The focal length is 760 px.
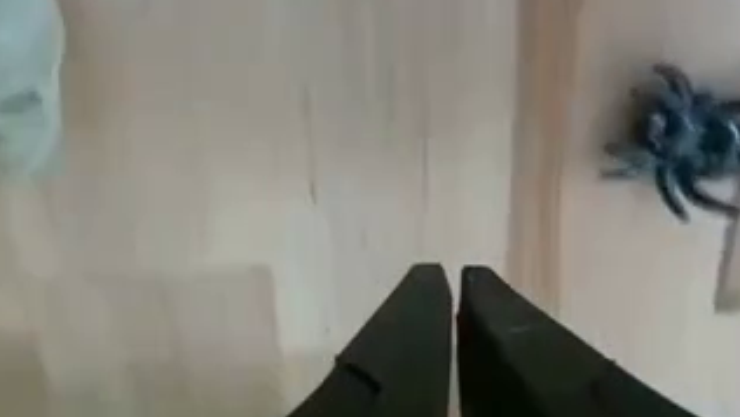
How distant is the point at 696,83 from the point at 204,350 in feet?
0.332

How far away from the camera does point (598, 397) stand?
0.227ft

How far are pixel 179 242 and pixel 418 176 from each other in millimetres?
43

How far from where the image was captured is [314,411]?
0.067 metres

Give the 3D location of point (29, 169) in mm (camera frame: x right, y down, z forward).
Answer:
(-54, -6, 124)

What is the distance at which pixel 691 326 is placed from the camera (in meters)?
0.153

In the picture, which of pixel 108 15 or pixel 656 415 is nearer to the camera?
pixel 656 415

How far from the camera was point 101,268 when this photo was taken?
0.442 feet

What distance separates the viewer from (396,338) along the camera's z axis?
0.269ft

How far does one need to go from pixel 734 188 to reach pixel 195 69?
99mm

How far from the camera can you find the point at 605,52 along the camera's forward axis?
0.128m

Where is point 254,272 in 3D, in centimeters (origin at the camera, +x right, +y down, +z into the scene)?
(-2.1, 1.1, 13.8)

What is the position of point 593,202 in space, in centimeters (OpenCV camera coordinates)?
(4.1, -0.1, 13.9)

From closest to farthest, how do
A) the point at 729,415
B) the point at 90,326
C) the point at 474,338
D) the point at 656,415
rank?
the point at 656,415 < the point at 474,338 < the point at 90,326 < the point at 729,415

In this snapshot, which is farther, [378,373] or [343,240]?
[343,240]

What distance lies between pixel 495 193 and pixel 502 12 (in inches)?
1.26

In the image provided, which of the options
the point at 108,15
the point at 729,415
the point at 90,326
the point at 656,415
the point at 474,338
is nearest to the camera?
the point at 656,415

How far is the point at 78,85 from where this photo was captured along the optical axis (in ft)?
0.400

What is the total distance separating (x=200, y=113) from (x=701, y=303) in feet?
0.339

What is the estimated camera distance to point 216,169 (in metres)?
0.130

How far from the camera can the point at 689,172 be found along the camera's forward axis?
0.136 m

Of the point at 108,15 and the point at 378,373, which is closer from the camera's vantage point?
the point at 378,373
